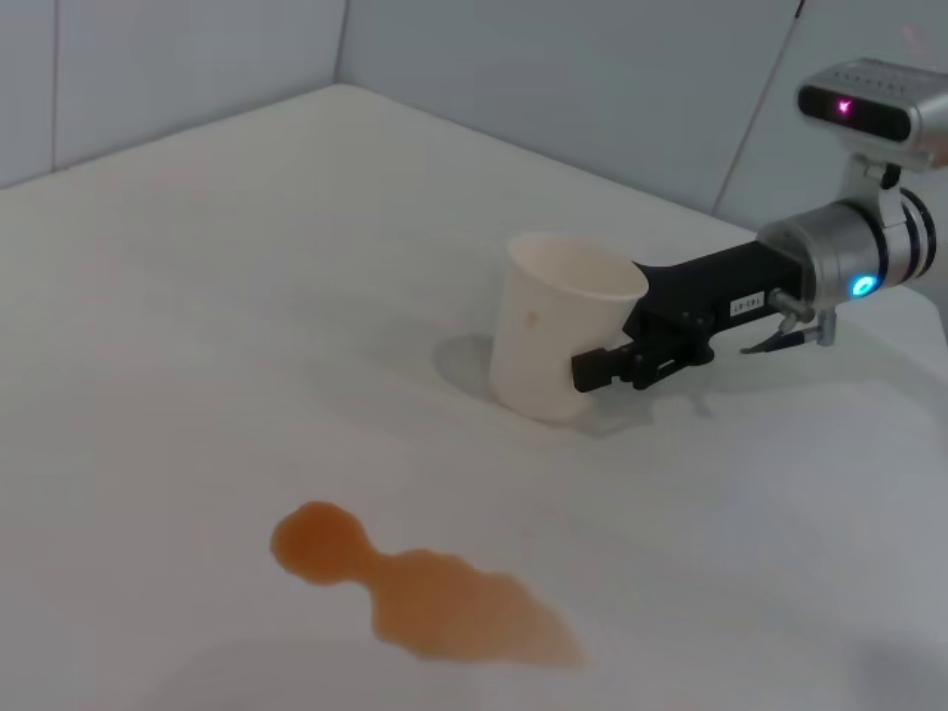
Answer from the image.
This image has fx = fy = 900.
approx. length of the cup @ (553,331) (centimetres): 9.8
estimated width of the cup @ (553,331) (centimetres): 6.4
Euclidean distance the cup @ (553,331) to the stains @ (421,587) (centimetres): 14.6
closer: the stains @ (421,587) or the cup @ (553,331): stains
